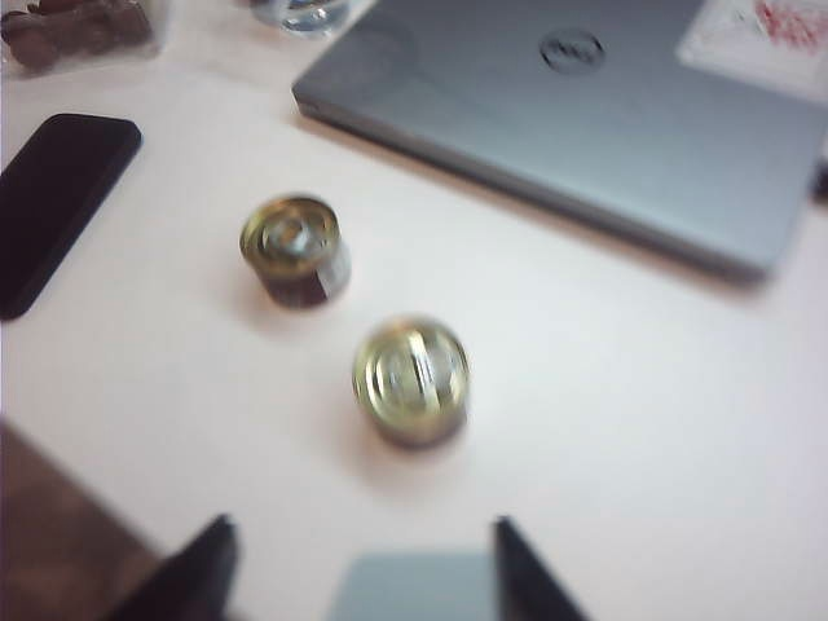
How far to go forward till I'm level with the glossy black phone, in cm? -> about 33.6 centimetres
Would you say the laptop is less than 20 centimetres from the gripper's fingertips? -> no
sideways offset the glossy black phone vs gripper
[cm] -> 24.8 centimetres left
